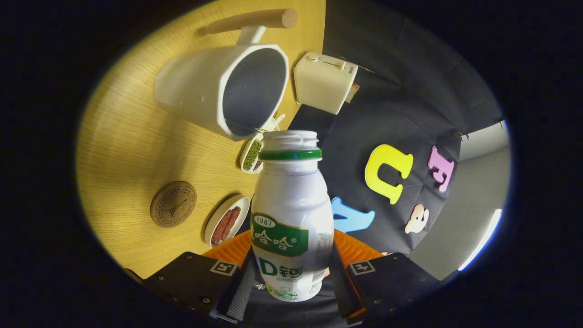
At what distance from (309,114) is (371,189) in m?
0.57

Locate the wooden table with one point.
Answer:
(131, 150)

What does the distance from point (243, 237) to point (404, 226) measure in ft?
3.42

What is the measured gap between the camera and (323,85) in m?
0.37

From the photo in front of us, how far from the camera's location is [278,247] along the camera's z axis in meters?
0.08

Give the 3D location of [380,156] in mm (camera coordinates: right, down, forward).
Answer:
(475, -83, 732)

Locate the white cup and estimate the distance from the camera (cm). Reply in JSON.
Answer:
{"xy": [218, 89], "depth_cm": 5.5}

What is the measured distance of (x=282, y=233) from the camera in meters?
0.08

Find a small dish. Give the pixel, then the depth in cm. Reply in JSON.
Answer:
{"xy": [226, 220], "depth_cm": 39.6}

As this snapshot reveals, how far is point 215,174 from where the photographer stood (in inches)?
11.87

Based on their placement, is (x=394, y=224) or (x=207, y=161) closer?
(x=207, y=161)

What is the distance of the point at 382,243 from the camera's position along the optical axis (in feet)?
2.38

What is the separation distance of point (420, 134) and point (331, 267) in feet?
3.65

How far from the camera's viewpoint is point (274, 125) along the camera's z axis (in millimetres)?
466

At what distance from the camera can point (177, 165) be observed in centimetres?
17.7

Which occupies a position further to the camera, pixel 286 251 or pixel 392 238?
pixel 392 238

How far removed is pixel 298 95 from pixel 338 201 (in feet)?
1.93

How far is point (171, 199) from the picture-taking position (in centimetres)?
17.7

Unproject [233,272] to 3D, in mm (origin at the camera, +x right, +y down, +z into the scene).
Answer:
(-35, 67, 60)

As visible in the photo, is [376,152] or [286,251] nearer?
[286,251]
